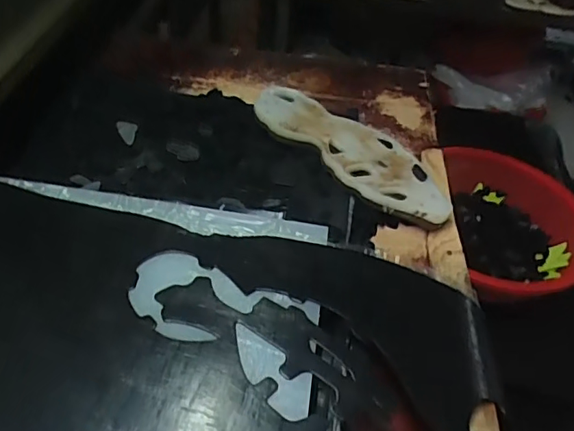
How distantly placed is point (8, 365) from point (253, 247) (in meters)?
0.217

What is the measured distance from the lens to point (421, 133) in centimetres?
72.0

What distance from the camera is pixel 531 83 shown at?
6.407ft

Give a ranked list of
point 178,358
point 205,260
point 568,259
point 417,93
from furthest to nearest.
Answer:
1. point 568,259
2. point 417,93
3. point 205,260
4. point 178,358

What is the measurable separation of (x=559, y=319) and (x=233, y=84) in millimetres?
722

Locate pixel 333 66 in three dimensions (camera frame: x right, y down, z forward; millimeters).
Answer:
(74, -237, 835)

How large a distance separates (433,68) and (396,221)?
4.171ft

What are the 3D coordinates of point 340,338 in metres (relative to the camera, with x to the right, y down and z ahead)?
(0.043, 0.099, 0.424)

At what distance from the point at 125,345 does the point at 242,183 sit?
253 mm

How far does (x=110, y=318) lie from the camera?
414 millimetres

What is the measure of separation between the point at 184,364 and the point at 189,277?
0.081 metres

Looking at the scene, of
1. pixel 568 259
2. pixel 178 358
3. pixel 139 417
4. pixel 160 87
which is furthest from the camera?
pixel 568 259

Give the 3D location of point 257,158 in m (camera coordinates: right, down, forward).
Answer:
(-0.036, -0.068, 0.622)

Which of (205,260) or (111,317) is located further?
(205,260)

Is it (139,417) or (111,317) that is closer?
(139,417)

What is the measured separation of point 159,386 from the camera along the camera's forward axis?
0.377 m

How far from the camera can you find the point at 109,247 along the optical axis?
461mm

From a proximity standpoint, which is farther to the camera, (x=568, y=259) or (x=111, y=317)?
(x=568, y=259)

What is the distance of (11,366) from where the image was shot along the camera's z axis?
37.3 cm

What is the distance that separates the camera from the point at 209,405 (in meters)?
0.372

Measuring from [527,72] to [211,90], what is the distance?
5.081 feet

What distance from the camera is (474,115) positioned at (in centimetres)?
170.2

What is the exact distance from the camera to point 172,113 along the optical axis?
0.657 m
